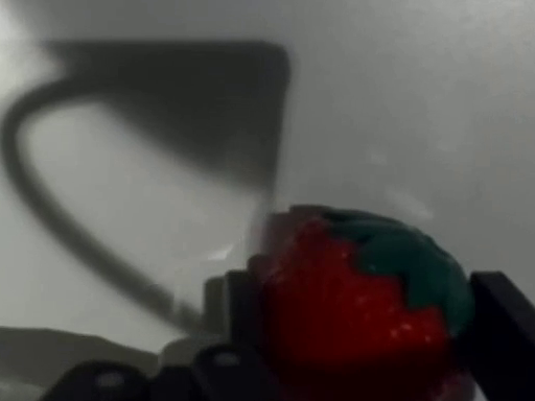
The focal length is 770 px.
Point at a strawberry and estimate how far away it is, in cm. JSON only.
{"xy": [350, 307], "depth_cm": 14.6}
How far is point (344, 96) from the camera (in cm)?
17.3
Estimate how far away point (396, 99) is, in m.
0.174
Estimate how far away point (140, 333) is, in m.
0.186
